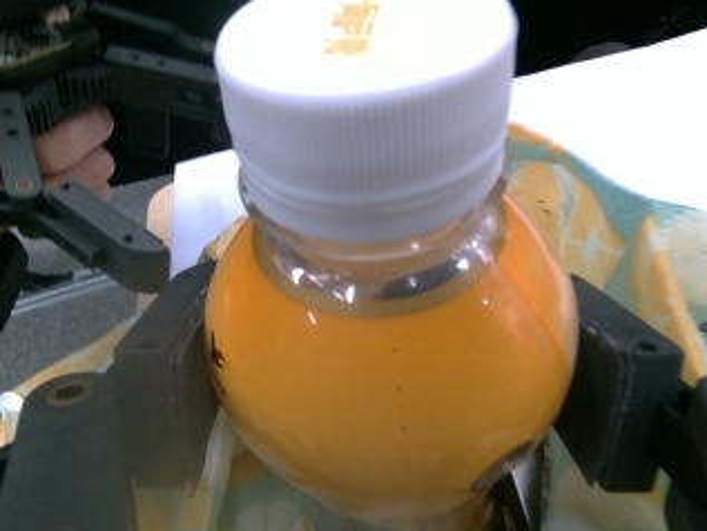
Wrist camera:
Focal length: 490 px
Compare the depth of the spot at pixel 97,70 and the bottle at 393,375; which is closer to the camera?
the bottle at 393,375

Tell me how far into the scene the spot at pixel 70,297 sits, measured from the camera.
approx. 1.30 m

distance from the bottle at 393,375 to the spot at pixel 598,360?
approx. 0.04 m

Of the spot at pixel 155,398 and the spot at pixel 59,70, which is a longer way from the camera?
the spot at pixel 59,70

